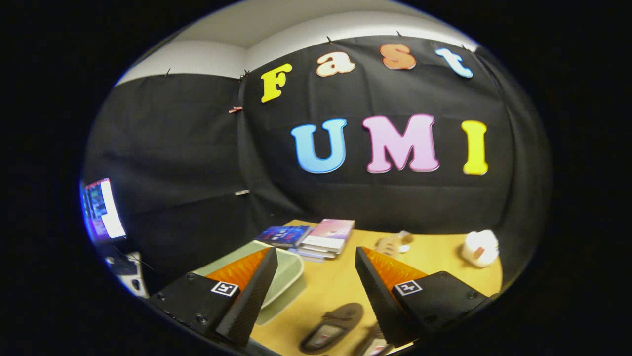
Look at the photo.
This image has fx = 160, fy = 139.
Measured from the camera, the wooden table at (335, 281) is 44.7 centimetres away.
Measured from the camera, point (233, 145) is 115.5 centimetres away.
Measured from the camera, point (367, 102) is 69.8 centimetres away.
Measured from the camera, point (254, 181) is 120.2 centimetres away.
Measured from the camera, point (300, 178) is 101.2 centimetres away.
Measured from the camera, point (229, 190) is 108.0 centimetres away.
